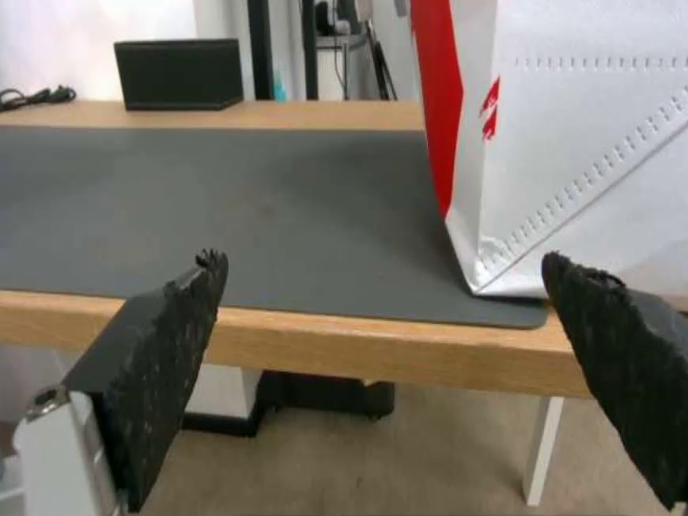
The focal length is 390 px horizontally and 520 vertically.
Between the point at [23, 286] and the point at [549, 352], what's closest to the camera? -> the point at [549, 352]
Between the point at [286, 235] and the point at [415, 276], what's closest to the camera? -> the point at [415, 276]
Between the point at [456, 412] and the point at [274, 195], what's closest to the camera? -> the point at [274, 195]
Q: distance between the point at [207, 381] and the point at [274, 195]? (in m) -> 0.935 meters
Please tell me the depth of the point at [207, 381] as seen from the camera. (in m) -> 1.176 meters
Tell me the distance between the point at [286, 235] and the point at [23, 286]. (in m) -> 0.183 meters
